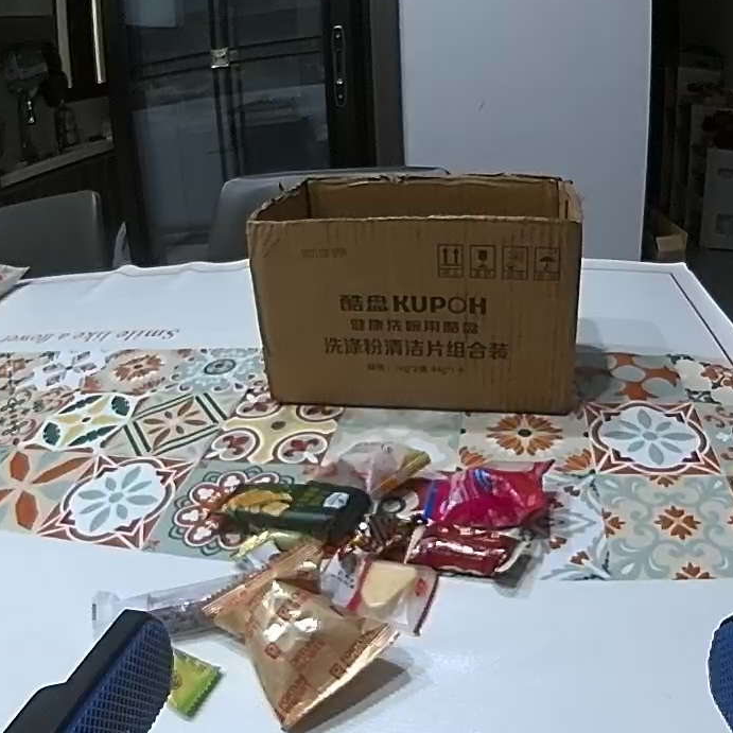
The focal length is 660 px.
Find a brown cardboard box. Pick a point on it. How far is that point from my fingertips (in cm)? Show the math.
Where the fingertips would meet: pixel (447, 600), depth: about 12.9 cm
Brown cardboard box: pixel (393, 290), depth: about 44.1 cm
Ahead = object depth - fingertip depth = 44.1 - 12.9 = 31.2 cm
Right of the fingertips: about -3.5 cm
Down from the fingertips: about -12.5 cm
Total distance = sqrt(ahead^2 + right^2 + down^2) = sqrt(31.2^2 + (-3.5)^2 + (-12.5)^2) = 33.8 cm
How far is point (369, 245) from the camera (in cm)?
42.6
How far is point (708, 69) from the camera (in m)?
3.472
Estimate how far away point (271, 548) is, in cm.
34.6
